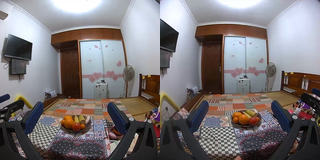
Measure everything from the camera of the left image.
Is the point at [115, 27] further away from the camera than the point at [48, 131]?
yes
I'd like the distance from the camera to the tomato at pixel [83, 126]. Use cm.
37
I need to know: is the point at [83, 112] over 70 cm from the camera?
yes
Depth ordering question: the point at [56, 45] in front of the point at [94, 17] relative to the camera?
no
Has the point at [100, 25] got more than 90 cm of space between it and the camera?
yes
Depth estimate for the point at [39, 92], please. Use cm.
182
